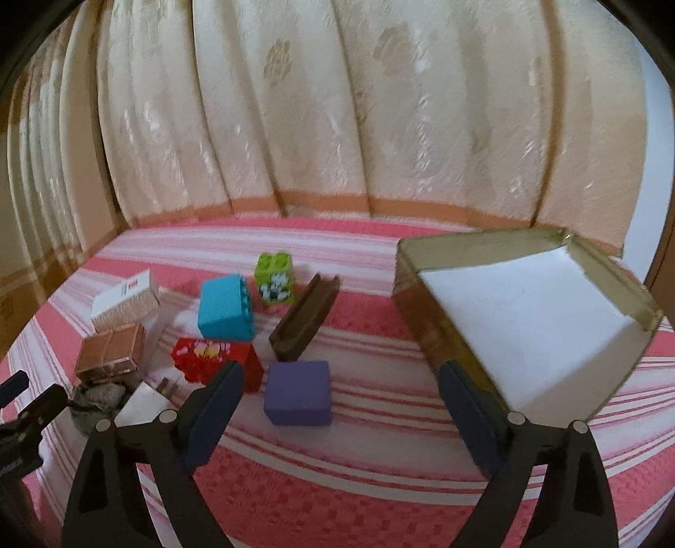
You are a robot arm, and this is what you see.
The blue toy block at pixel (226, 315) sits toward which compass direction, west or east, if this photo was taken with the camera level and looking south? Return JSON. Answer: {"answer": "east"}
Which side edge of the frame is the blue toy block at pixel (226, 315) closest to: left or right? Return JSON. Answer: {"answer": "left"}
